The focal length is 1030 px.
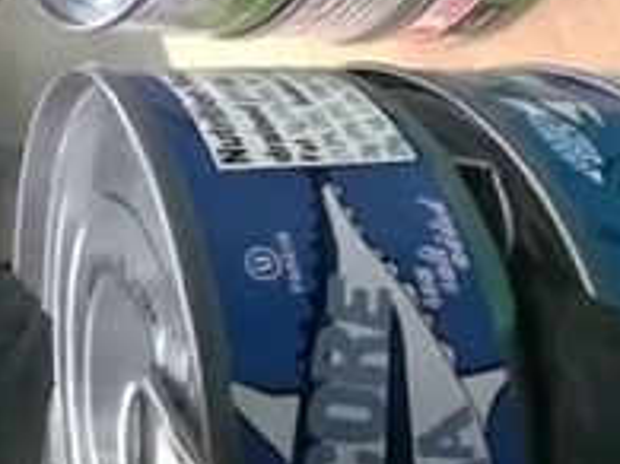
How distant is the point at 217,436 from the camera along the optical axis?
0.089 m

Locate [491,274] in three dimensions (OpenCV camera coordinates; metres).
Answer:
(0.017, 0.004, 0.103)

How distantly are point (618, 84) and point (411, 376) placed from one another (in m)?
0.065

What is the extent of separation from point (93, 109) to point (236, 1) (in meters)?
0.081

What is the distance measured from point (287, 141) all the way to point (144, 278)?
0.79 inches

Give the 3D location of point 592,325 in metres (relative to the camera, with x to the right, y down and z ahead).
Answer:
(0.024, 0.008, 0.095)

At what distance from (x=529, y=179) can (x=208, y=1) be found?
87mm

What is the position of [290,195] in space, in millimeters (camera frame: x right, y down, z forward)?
(-2, -4, 97)

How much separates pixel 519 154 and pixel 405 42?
13.9 cm

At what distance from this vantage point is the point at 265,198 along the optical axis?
96 millimetres

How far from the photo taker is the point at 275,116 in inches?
4.15

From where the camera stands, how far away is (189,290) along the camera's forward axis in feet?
0.296

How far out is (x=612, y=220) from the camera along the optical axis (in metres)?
0.117

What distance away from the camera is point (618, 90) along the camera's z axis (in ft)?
0.461

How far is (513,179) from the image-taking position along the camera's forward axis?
0.114m

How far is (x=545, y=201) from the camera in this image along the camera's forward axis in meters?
0.114

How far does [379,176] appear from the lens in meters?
0.102
